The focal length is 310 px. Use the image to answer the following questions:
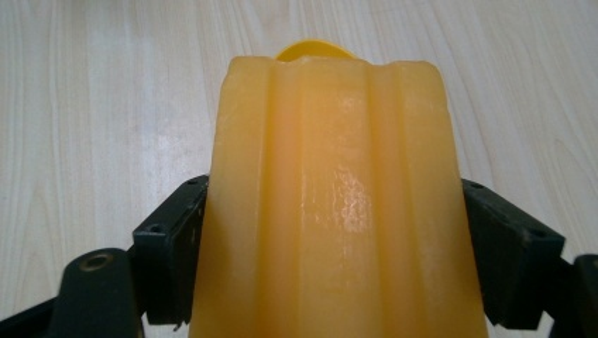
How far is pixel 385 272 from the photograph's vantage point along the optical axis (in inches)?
2.85

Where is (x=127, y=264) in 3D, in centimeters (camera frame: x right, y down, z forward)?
(-3.4, 1.9, 6.0)

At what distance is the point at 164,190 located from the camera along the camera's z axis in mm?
203

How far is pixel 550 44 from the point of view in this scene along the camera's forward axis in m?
0.229

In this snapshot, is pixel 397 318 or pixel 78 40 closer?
pixel 397 318

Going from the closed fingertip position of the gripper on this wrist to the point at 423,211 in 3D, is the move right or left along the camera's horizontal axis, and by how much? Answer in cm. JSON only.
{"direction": "right", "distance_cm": 2.2}

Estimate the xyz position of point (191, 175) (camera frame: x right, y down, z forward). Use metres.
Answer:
(-0.072, 0.004, 0.206)

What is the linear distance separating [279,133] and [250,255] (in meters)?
0.033

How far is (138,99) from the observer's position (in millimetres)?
219

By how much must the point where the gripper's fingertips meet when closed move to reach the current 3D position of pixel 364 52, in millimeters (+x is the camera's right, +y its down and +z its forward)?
(40, -93, 115)

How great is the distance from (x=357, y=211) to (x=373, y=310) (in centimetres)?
2.3

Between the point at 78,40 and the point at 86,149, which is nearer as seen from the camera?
the point at 86,149

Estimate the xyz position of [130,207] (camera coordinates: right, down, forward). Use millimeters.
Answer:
(-111, 26, 201)

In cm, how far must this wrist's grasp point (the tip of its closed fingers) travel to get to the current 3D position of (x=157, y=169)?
14.1

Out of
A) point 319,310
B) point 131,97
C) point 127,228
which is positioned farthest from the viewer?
point 131,97

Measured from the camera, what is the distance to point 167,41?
0.230 meters

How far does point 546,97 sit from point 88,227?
329mm

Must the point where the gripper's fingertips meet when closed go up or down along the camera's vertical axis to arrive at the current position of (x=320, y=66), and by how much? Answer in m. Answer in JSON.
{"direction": "up", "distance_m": 0.036}

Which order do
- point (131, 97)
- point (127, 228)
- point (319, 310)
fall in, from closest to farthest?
point (319, 310) < point (127, 228) < point (131, 97)

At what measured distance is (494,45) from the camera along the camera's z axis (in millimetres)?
229

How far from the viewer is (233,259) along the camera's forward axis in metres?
0.073

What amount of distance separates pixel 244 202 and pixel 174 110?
0.544 feet

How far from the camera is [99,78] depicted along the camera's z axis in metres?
0.222

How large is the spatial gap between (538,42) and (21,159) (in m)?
0.381

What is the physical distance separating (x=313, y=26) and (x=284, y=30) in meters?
0.023

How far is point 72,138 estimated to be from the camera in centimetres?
21.2

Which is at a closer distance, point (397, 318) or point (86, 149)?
point (397, 318)
